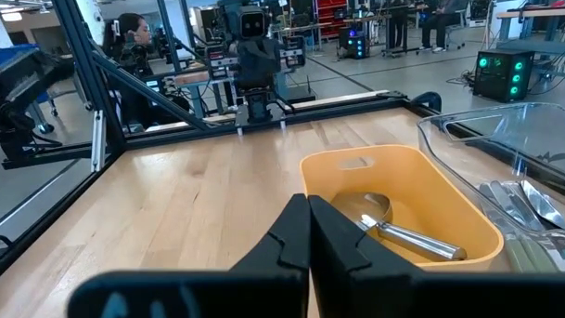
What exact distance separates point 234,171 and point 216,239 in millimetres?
189

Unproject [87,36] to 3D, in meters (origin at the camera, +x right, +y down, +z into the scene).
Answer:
(-0.424, -0.265, 0.649)

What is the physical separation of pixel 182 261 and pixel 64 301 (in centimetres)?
12.5

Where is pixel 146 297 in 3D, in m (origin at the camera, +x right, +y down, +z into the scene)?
(-0.016, 0.016, 0.035)

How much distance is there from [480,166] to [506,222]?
0.137 meters

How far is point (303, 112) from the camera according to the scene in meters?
0.787

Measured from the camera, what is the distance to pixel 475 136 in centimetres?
52.9

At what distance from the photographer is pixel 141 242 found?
39.9 cm

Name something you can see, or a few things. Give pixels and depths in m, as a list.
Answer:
- tray floor (410, 210): 0.368 m

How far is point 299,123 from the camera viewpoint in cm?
75.4

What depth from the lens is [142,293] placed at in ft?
0.114

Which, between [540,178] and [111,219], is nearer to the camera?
[540,178]

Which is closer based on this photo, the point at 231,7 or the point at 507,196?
the point at 507,196

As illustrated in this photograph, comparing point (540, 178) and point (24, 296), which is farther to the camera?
point (540, 178)

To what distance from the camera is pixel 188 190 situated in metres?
0.516

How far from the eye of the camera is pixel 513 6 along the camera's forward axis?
331.4 cm

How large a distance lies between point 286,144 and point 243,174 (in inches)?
5.35

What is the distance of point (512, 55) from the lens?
9.608 feet
